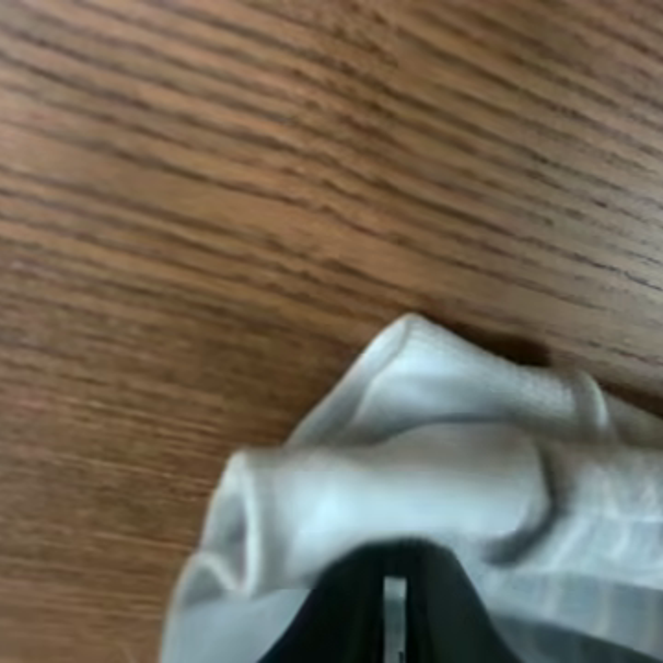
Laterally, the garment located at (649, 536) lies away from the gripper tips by 4.5 centimetres to the right.
